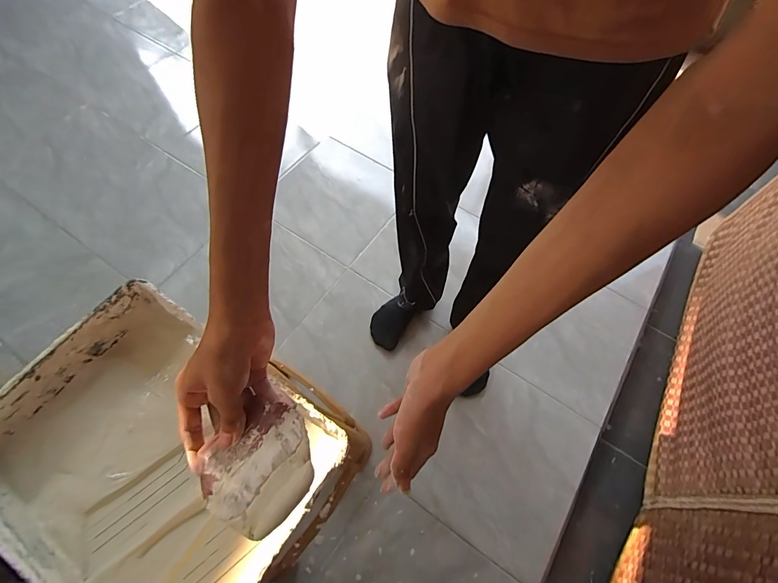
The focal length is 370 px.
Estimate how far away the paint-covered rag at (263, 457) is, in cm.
30.6
